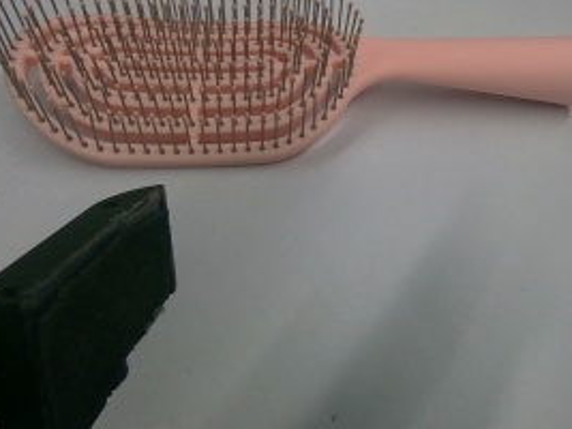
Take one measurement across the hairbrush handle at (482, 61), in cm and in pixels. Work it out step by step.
True size ≈ 2.1 cm
Opposite edges: (482, 39), (482, 91)
Size in pixels = 91 − 39 = 52 px
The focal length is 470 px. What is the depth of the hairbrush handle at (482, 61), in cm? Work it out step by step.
Depth = focal length × true size / size in pixels = 470 × 2.1 / 52 = 19.0 cm
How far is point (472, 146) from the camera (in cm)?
19.5
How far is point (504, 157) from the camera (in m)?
0.19
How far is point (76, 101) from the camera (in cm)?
15.9
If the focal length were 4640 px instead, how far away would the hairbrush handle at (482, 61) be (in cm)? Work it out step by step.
Depth = focal length × true size / size in pixels = 4640 × 2.1 / 52 = 187.4 cm
